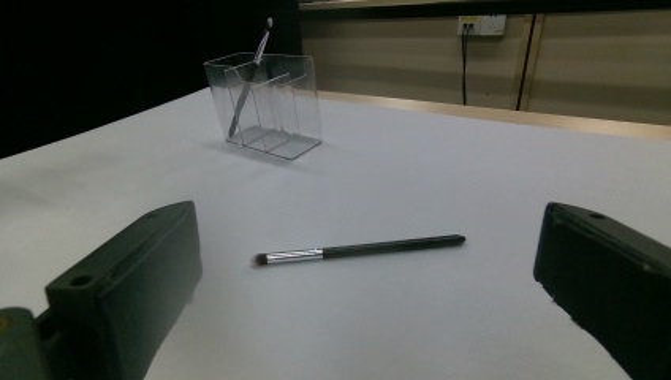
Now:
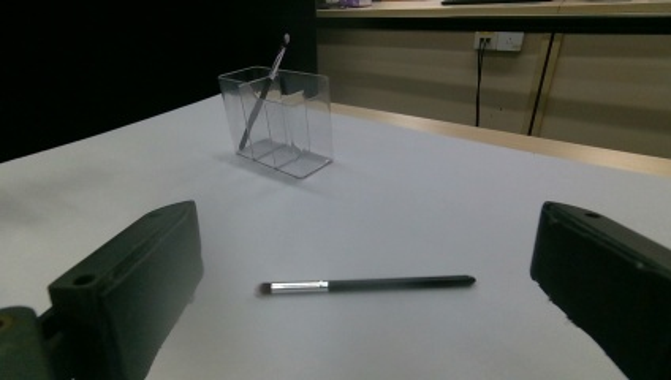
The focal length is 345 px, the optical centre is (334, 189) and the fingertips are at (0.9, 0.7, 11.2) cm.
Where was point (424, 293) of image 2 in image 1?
[417, 255]
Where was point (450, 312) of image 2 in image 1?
[441, 269]
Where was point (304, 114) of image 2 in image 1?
[291, 96]
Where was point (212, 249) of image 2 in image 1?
[207, 228]
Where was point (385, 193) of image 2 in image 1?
[375, 168]
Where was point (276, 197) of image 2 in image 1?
[267, 178]
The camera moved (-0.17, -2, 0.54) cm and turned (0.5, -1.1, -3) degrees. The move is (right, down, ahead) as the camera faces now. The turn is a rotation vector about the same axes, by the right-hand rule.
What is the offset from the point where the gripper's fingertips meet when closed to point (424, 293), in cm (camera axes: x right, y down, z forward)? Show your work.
In image 1: (417, 255)
Lens distortion: small
Corrected for the turn = (417, 255) rotated by (-0.5, 1.1, 3) degrees = (421, 263)
Parallax in y = 263 − 293 = -30 px
Pixels from centre = 263 − 189 = 74 px
Depth = (focal length × move down − pixels from centre × move ahead) / parallax = (345 × (-2) − 74 × 0.54) / (-30) = (-690 − 39.96) / (-30) = -729.96 / (-30) = 24.3 cm
Right of the camera = (x − centre x) × depth / focal length = (424 − 334) × 24.3 / 345 = 6.3 cm
Down from the camera = (y − centre y) × depth / focal length = (293 − 189) × 24.3 / 345 = 7.3 cm
From the fingertips = (right, down, depth) − fingertips = (6.3, 7.3, 24.3) − (0.9, 0.7, 11.2) = (5.4, 6.6, 13.1) cm
If I closed now, would that point be between the fingertips? no
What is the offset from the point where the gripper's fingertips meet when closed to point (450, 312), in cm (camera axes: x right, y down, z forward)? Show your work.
In image 1: (441, 269)
Lens distortion: small
Corrected for the turn = (441, 269) rotated by (-0.5, 1.1, 3) degrees = (444, 278)
Parallax in y = 278 − 312 = -34 px
Pixels from centre = 278 − 189 = 89 px
Depth = (focal length × move down − pixels from centre × move ahead) / parallax = (345 × (-2) − 89 × 0.54) / (-34) = (-690 − 48.06) / (-34) = -738.06 / (-34) = 21.7 cm
Right of the camera = (x − centre x) × depth / focal length = (450 − 334) × 21.7 / 345 = 7.3 cm
Down from the camera = (y − centre y) × depth / focal length = (312 − 189) × 21.7 / 345 = 7.7 cm
From the fingertips = (right, down, depth) − fingertips = (7.3, 7.7, 21.7) − (0.9, 0.7, 11.2) = (6.4, 7.0, 10.5) cm
If I closed now, would that point be between the fingertips? no
